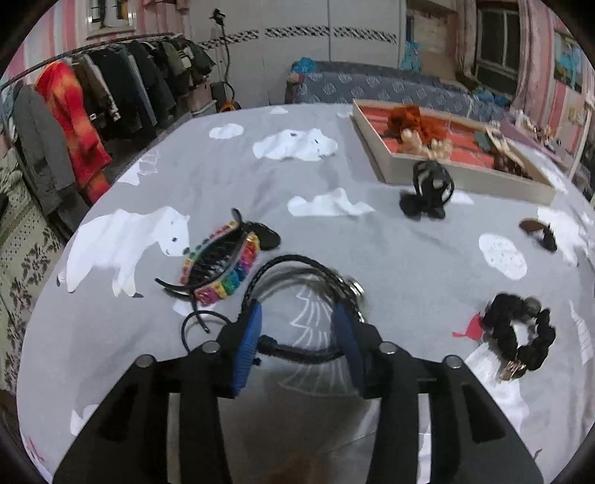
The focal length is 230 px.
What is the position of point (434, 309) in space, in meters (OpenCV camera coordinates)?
(0.089, 0.042, 0.125)

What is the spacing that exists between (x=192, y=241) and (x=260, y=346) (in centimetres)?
10.8

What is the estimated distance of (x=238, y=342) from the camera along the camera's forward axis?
0.254 ft

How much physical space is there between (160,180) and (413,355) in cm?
31.4

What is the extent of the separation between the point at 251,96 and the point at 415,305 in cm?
354.5

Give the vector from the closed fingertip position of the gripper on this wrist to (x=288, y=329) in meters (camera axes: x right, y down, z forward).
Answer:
(-0.005, 0.014, -0.005)

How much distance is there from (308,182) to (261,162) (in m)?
0.069

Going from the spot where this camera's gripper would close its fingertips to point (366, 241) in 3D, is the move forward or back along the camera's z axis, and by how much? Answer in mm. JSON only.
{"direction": "forward", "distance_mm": 36}

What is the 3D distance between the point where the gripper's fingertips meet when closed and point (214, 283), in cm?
5.2

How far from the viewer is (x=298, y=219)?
0.609ft

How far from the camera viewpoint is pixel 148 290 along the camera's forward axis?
5.66 inches

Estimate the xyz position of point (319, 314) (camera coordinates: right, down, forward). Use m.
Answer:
(0.013, 0.042, 0.131)

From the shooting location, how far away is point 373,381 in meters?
0.060

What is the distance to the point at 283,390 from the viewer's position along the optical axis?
10.1 centimetres

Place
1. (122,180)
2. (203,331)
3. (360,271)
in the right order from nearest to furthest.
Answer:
(203,331)
(360,271)
(122,180)

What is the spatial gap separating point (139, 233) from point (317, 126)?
29.4 cm

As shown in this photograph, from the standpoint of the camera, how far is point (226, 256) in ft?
0.467

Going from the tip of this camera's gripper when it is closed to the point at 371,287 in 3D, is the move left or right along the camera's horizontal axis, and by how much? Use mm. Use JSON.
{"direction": "right", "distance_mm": 48}

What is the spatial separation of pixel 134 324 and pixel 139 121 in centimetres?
160.4

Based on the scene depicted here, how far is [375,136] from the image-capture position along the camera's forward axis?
0.775ft

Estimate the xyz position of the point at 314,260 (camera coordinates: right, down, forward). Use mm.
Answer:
(10, 10, 145)

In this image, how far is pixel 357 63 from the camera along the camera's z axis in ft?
7.926

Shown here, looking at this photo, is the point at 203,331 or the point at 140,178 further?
the point at 140,178

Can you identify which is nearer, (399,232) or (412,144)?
(399,232)

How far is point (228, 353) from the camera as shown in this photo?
7.1 centimetres

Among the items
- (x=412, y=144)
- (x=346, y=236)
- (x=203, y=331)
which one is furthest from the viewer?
(x=412, y=144)

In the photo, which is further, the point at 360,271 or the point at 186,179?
the point at 186,179
